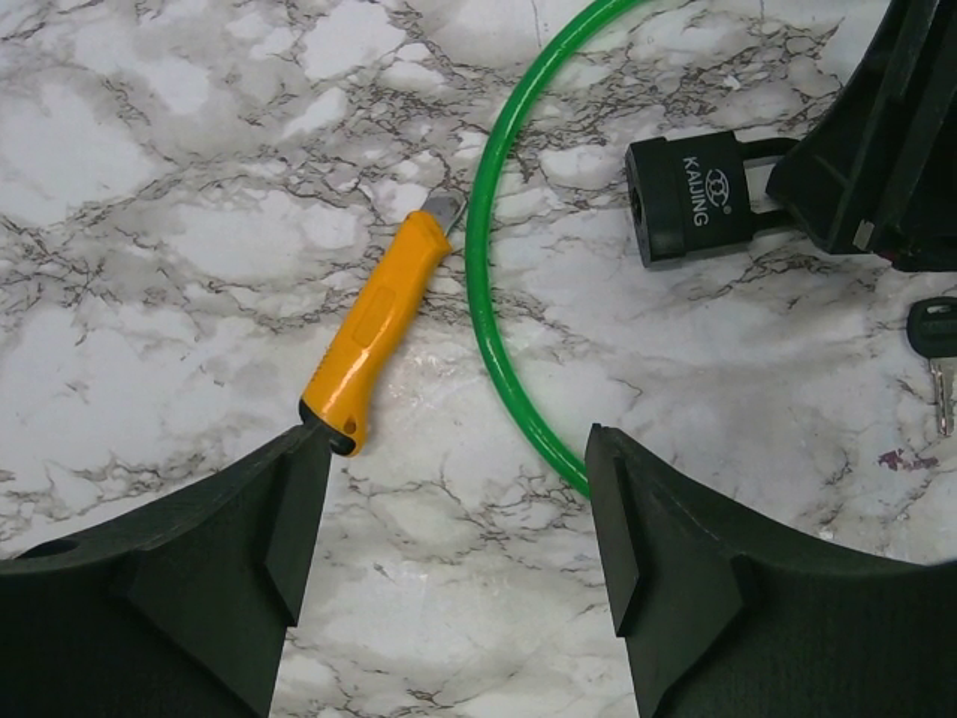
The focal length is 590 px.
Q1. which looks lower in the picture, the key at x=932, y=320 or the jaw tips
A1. The jaw tips.

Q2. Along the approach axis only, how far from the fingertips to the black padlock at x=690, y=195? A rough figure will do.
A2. About 6 inches.

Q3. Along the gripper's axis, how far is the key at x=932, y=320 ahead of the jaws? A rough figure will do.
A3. About 4 inches.

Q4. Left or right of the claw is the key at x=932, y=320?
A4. Right.

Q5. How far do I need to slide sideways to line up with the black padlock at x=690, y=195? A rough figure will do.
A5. 4 inches right.

